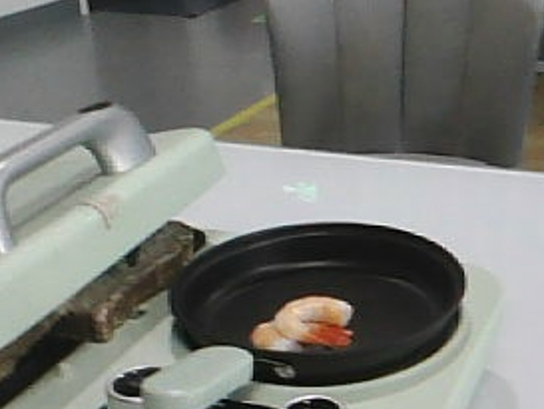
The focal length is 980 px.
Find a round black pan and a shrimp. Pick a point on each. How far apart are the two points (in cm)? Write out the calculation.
Round black pan: at (399, 280), depth ~ 59.3 cm
Shrimp: at (315, 320), depth ~ 52.4 cm
Offset across the image ~ 5.0 cm
Depth offset = 59.3 - 52.4 = 6.9 cm
Total distance = sqrt(offset across the image**2 + depth offset**2) = sqrt(5.0**2 + 6.9**2) = 8.5 cm
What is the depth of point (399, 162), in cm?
95.6
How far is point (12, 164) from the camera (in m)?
0.464
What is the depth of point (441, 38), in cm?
177.8
